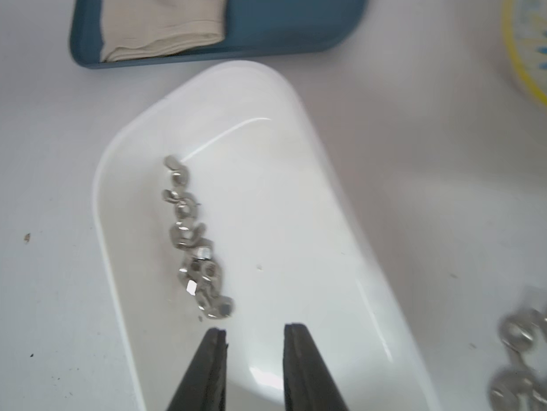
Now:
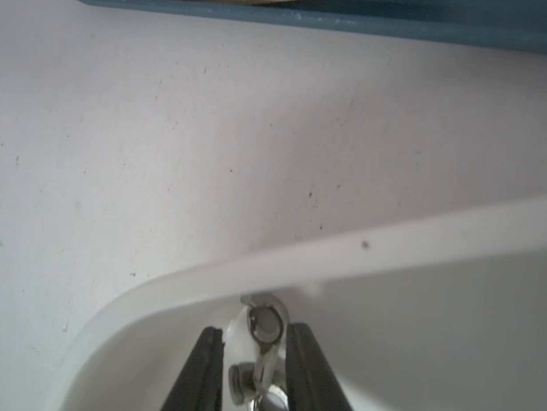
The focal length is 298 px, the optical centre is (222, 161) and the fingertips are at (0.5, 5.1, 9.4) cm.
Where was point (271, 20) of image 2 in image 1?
[167, 62]
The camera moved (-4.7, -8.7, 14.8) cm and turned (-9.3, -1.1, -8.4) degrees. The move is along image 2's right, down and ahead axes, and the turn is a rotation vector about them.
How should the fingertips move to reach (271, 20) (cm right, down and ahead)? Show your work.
In image 1: (167, 62)
Lens distortion: small
Corrected for the turn = (167, 62) rotated by (9.3, 1.1, 8.4) degrees = (189, -2)
Disparity in x = 189 - 271 = -82 px
Pixels from centre = 189 - 222 = -33 px
Depth = (focal length * move right - pixels from centre * move ahead) / disparity = (298 * (-4.7) - (-33) * 14.8) / (-82) = (-1400.6 - (-488.4)) / (-82) = -912.2 / (-82) = 11.1 cm
Right of the camera ≈ 1.8 cm
Down from the camera ≈ -4.9 cm
Offset = (right, down, depth) - fingertips = (1.8, -4.9, 11.1) - (0.5, 5.1, 9.4) = (1.3, -10.0, 1.7) cm
Is that point where the fingertips would close? no
